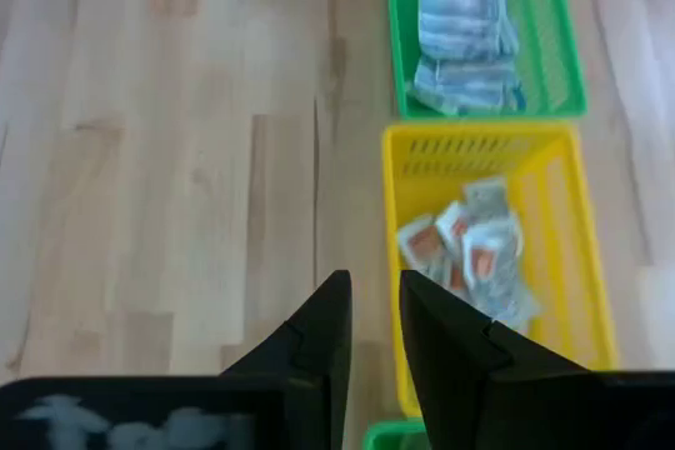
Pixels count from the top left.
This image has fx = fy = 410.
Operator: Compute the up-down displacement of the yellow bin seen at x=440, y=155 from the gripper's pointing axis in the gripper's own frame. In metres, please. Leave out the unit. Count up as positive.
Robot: 0.007
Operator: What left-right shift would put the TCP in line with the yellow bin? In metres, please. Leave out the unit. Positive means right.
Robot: 0.048
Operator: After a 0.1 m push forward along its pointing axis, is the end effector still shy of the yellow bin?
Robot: Yes
